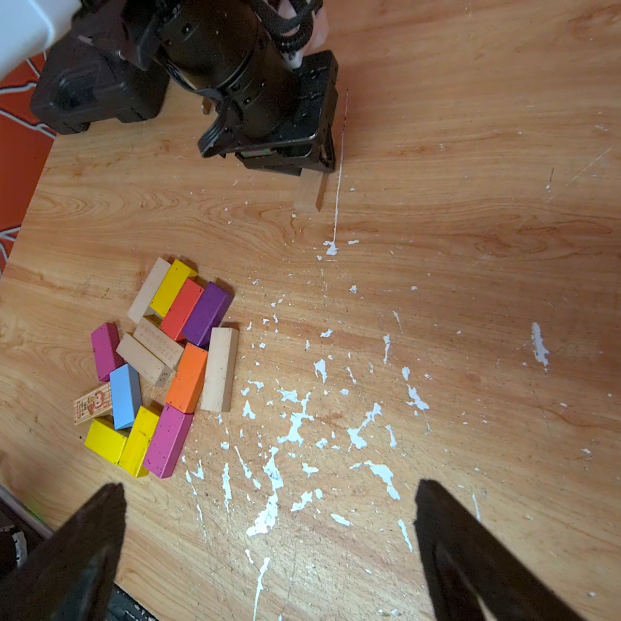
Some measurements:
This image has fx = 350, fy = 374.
Operator: Are my finger tips less than 20in off from the plain wooden block near (x=218, y=386)?
1) No
2) Yes
Robot: 2) Yes
Operator: What distance along the pointing axis separates the jaws from the blue block near (x=124, y=380)?
1) 3in
2) 4in
3) 6in
4) 10in
Robot: 4) 10in
Operator: From the wrist camera view, how far is the plain wood block near (x=142, y=302) from the fingertips?
1) 25in
2) 14in
3) 4in
4) 8in
Robot: 2) 14in
Operator: Estimate the left/right move needed to align the gripper with the blue block near (x=124, y=380).
1) left by 6in
2) right by 6in
Robot: 1) left by 6in
